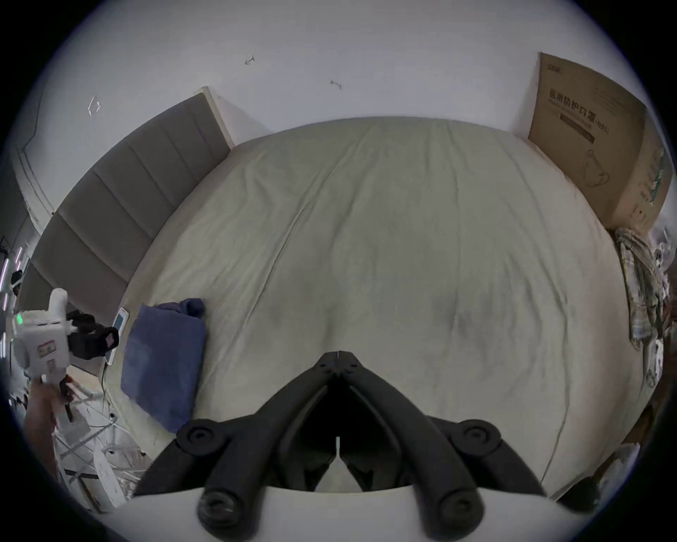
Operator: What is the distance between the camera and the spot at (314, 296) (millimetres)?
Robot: about 265 mm
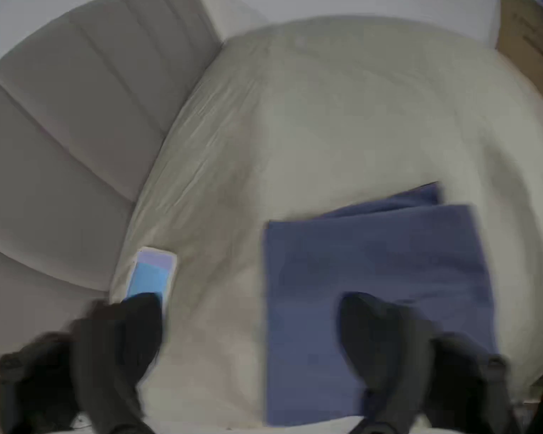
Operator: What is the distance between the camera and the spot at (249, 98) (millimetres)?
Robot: about 351 mm
